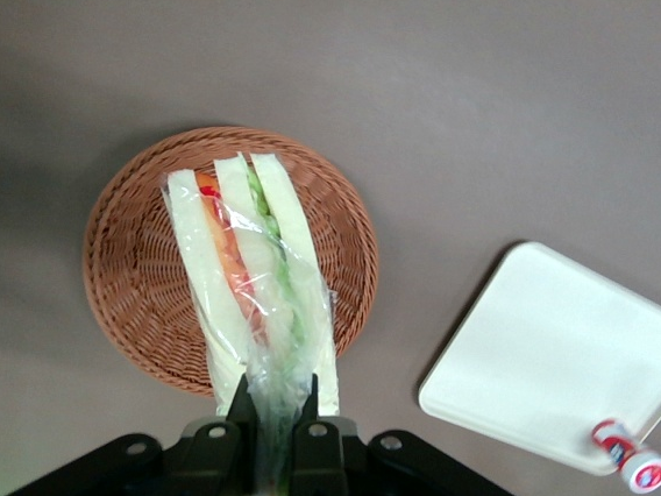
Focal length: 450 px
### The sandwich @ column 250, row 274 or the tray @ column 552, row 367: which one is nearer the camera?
sandwich

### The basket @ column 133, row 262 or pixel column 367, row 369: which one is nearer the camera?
basket @ column 133, row 262

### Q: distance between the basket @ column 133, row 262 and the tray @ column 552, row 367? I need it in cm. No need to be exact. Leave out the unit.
55

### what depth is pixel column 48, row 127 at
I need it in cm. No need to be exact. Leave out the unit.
44

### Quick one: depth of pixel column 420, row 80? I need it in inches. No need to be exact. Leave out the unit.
18

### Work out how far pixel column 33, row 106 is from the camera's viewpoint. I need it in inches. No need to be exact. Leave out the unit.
17

